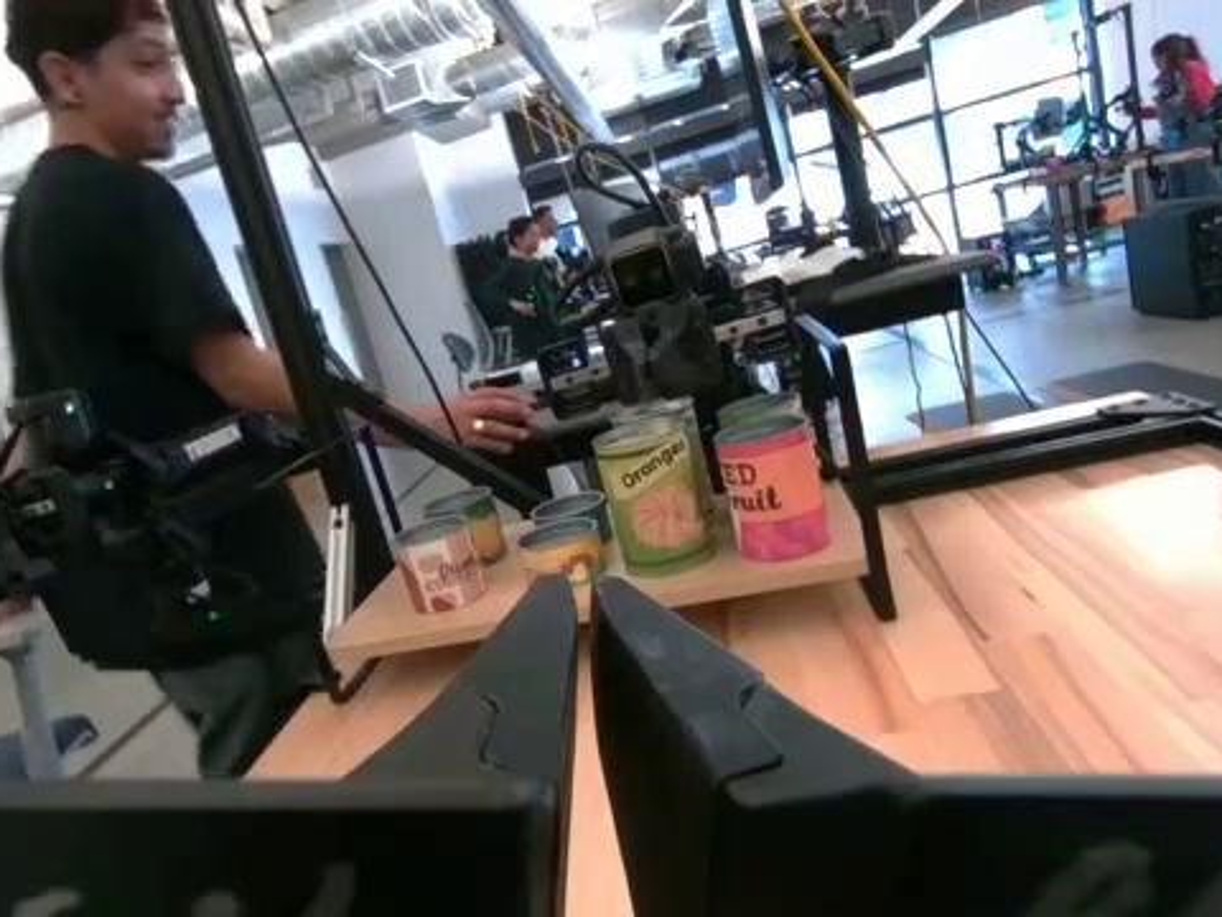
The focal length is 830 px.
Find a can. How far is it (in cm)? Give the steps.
Position in the image: (767, 447)
Opposite edges: (760, 420), (788, 558)
Apparent span = √((788 − 760)² + (558 − 420)²) = 141 px
True span ≈ 9.3 cm
Distance from the camera = focal length × true span / apparent span = 830 × 9.3 / 141 = 54.7 cm
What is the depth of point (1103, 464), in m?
0.667
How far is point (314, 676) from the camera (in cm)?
68.3
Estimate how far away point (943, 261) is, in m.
1.101
